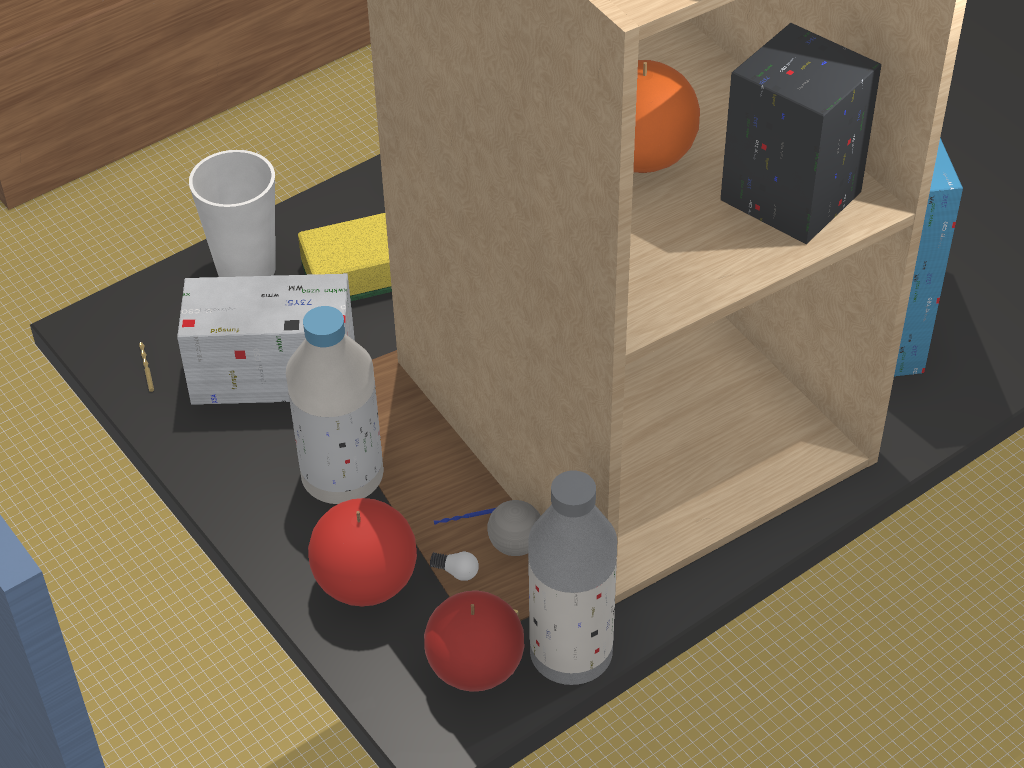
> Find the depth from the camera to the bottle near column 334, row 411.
The distance between the lens and the bottle near column 334, row 411 is 1.44 m.
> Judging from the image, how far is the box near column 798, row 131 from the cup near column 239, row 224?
distance from the box near column 798, row 131 to the cup near column 239, row 224 is roughly 0.55 m
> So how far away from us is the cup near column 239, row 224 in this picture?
Along the camera's viewing axis, the cup near column 239, row 224 is 1.62 m out.
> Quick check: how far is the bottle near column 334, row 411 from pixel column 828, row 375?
A straight line from the bottle near column 334, row 411 to pixel column 828, row 375 would be 0.40 m long.
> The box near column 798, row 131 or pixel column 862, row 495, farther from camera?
Out of the box near column 798, row 131 and pixel column 862, row 495, the one further from the camera is pixel column 862, row 495.
